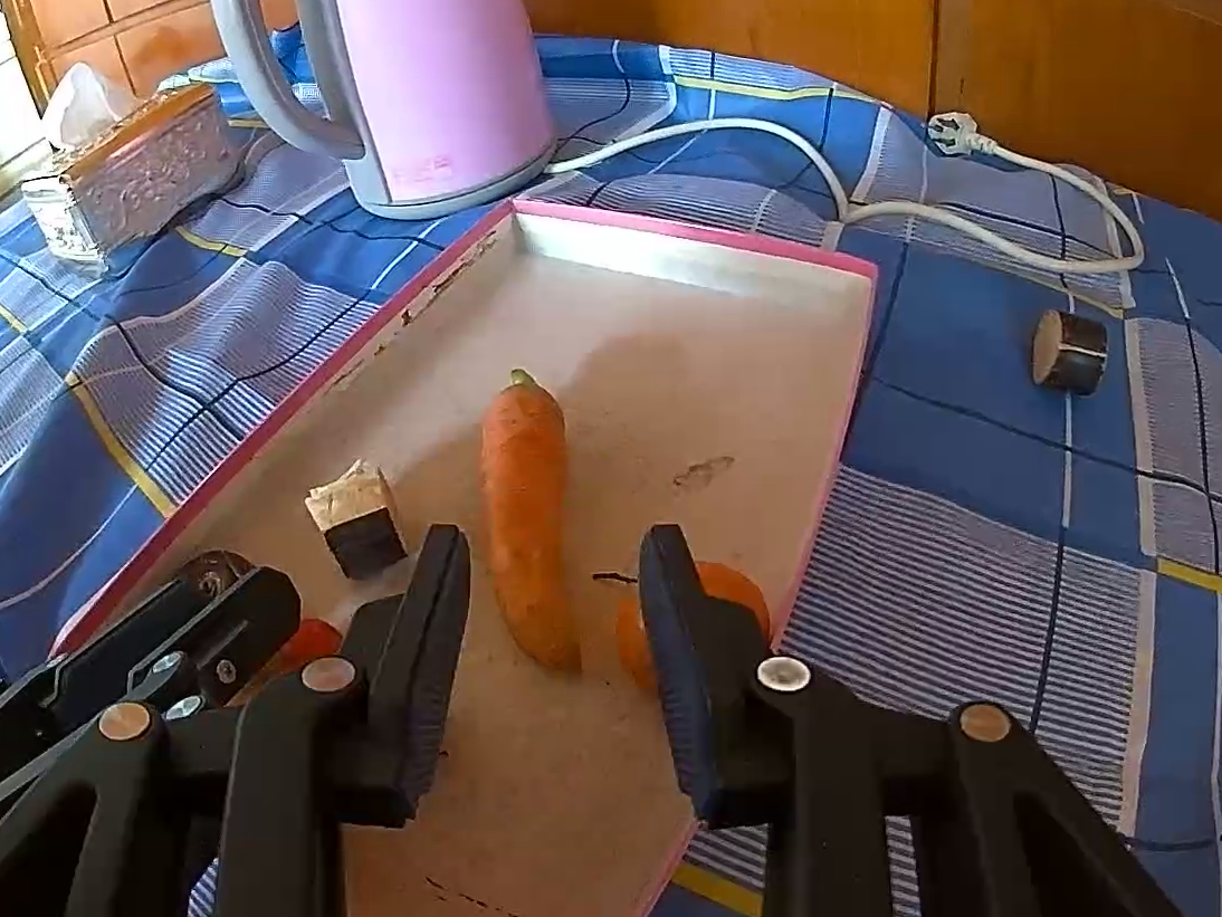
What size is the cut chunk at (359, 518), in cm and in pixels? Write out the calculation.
Real size ~ 3.2 cm
Endpoints: (336, 477), (387, 566)
Size in the image = sqrt((387 - 336)**2 + (566 - 477)**2) = 103 px
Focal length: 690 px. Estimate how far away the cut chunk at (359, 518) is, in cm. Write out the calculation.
Depth = focal length * real size / size in the image = 690 * 3.2 / 103 = 21.4 cm
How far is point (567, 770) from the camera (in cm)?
15.9
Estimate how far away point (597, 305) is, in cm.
31.3
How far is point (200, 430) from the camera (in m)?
0.277
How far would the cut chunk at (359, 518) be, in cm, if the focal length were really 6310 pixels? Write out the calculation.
Depth = focal length * real size / size in the image = 6310 * 3.2 / 103 = 196.0 cm
